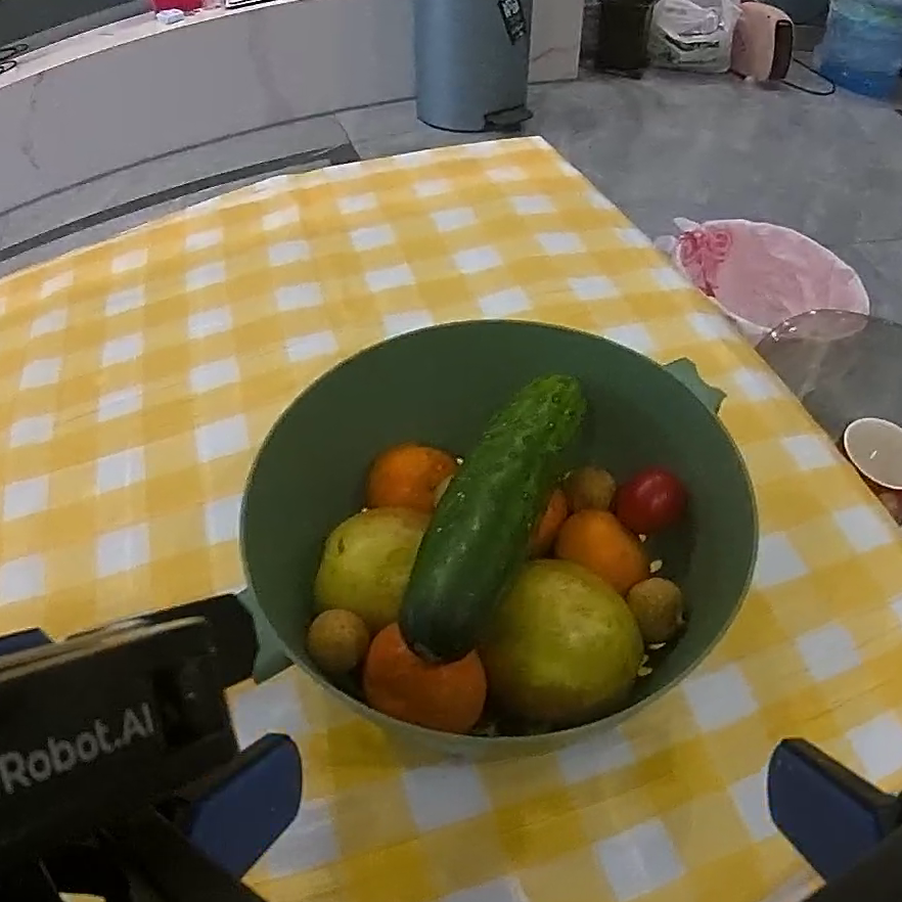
When the green bowl @ (432, 384) is moved to the grey bin @ (471, 10), is the motion up or down in the image?

Up.

The green bowl @ (432, 384) stays put; if you carried the small red tomato @ (652, 499) there, would you move it right or left across the image?

Left.

To reach the grey bin @ (471, 10), which is stationary, would the small red tomato @ (652, 499) move closer to the camera or farther from the camera?

Farther.

Moving the grey bin @ (471, 10) toward the small red tomato @ (652, 499): is that a move to the left or to the right in this view?

Right.

With the gripper fingers opening to 0.6 inches, is the small red tomato @ (652, 499) too wide to fit between them? True or false?

True.

With respect to the picture, does the small red tomato @ (652, 499) head down or up to reach the grey bin @ (471, 10)?

Up.

